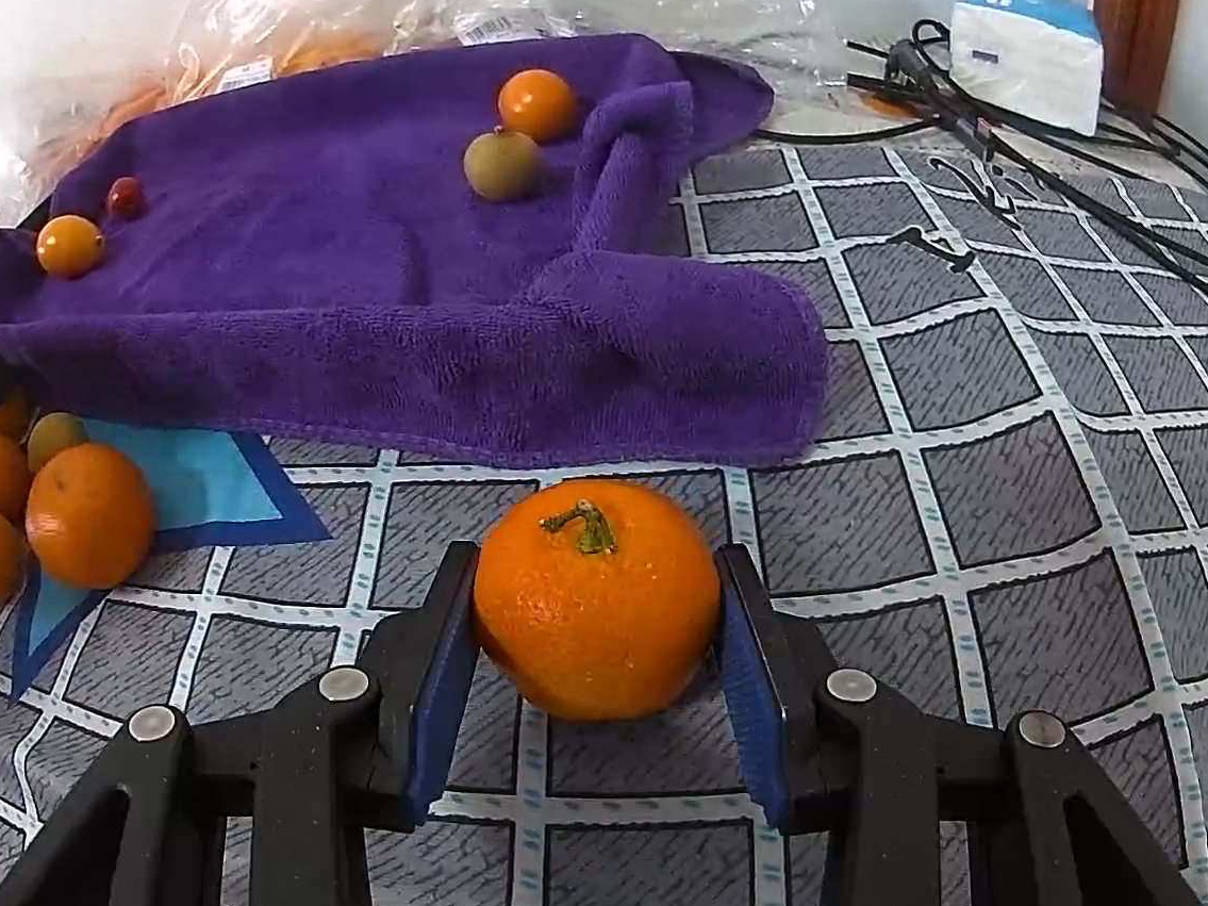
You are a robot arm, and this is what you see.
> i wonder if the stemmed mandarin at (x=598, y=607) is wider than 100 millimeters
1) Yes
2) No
2)
